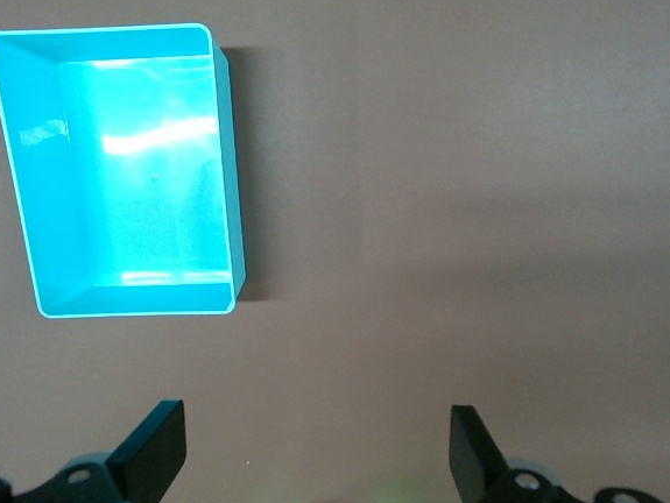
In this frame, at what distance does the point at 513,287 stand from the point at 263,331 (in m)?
0.359

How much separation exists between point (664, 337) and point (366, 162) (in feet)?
1.638

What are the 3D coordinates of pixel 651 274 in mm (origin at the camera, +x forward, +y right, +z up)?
(615, 444, -32)

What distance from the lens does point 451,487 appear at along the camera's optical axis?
0.696 m

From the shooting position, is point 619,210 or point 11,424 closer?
point 619,210

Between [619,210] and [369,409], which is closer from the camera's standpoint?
[619,210]

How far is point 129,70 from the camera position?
58.4 cm

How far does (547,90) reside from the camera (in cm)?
57.1

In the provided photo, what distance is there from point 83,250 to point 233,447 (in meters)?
0.365

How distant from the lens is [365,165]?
23.57 inches

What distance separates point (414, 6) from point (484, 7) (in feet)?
0.283

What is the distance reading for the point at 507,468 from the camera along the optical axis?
114 mm

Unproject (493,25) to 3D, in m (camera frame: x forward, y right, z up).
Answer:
(0.558, 0.197, 0.282)

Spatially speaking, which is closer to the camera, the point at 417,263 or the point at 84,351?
the point at 417,263

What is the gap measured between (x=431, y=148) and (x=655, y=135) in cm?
29.3

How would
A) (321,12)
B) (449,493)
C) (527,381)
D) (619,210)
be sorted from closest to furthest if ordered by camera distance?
1. (321,12)
2. (619,210)
3. (527,381)
4. (449,493)

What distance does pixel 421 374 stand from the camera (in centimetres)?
65.7

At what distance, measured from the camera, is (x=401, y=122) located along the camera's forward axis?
23.06 inches

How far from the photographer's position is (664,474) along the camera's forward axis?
679 mm

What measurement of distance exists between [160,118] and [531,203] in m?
0.505

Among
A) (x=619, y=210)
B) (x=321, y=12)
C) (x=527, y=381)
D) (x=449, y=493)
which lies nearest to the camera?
(x=321, y=12)

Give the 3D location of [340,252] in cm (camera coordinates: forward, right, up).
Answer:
(62.4, 0.8, -0.1)

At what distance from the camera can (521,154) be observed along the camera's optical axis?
589mm
